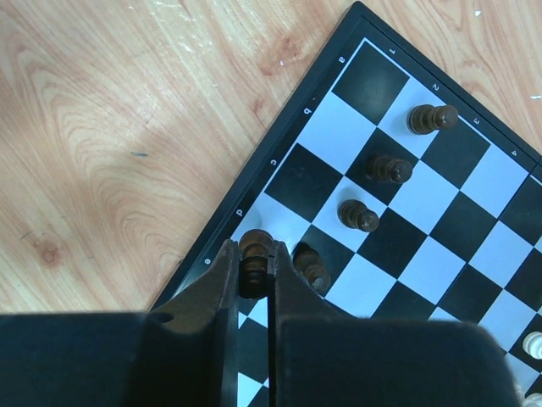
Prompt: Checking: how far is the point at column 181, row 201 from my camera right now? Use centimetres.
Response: 20.5

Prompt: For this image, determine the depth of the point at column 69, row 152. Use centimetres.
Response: 19.3

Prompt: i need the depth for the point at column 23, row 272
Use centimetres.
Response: 20.0

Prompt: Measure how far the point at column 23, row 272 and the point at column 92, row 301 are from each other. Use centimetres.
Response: 4.0

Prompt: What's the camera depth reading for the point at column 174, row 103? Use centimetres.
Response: 19.6

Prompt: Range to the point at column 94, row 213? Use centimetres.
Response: 20.0

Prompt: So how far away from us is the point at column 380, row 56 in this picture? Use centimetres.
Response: 18.9

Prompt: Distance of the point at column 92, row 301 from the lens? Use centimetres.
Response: 20.8

